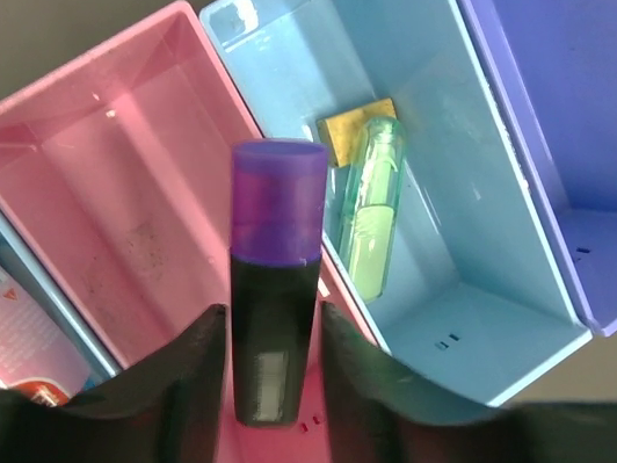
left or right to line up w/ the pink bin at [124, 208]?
Left for the pink bin.

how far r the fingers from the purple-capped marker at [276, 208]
It measures 4.8 cm.

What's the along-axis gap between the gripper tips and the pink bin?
Roughly 6.0 cm ahead of the tips.

